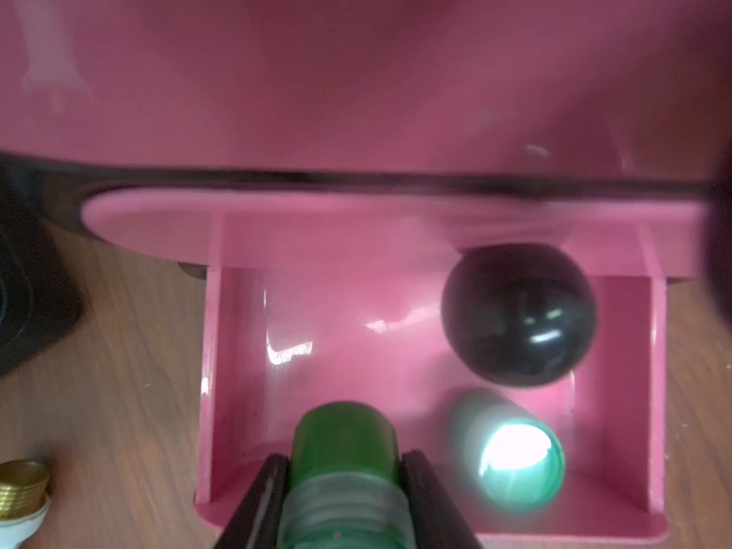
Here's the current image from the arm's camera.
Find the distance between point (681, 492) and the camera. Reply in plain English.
Looks like 16.8 centimetres.
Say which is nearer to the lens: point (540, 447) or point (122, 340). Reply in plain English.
That would be point (540, 447).
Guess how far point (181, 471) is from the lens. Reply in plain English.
The camera is 14.8 centimetres from point (181, 471).
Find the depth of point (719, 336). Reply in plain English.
Estimated at 17.9 centimetres.
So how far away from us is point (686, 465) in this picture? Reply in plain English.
About 17.0 centimetres.
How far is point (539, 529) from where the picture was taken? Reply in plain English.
It's about 12.2 centimetres away.
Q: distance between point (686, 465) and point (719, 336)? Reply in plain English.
About 6.4 centimetres, straight-line.
